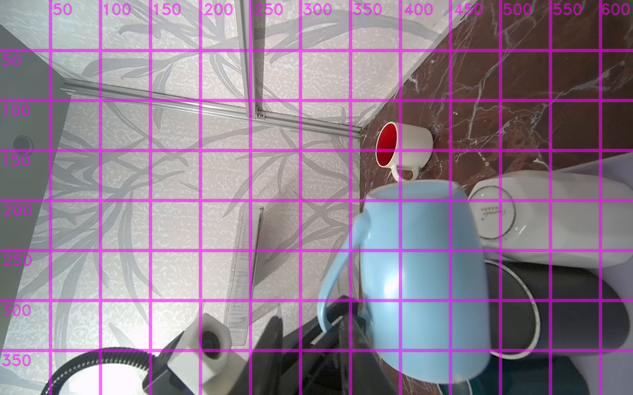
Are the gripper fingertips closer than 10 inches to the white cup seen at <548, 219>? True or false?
true
